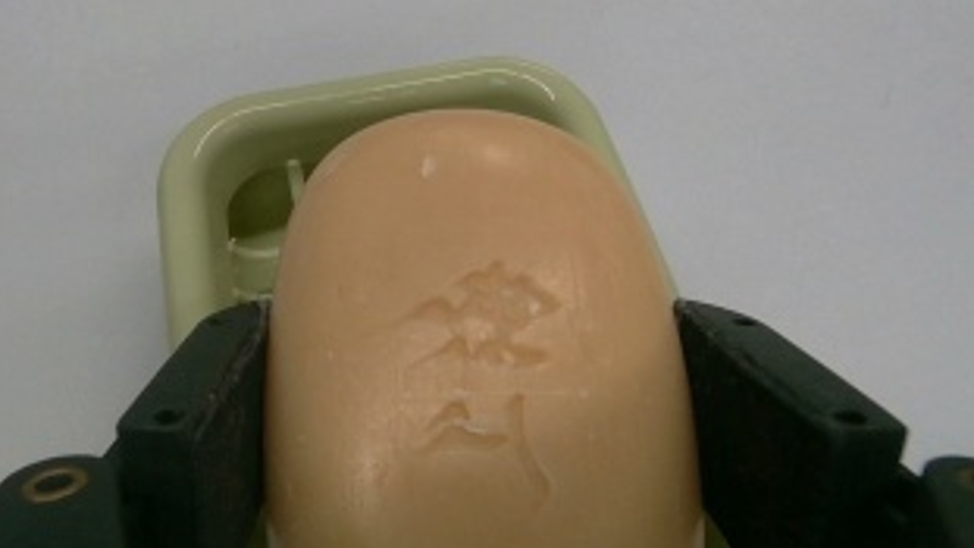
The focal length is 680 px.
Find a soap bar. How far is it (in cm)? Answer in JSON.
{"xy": [487, 530], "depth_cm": 7.2}
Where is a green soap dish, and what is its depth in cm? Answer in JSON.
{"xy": [245, 151], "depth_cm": 13.2}
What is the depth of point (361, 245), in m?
0.085
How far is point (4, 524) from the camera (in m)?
0.060
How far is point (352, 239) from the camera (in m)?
0.086
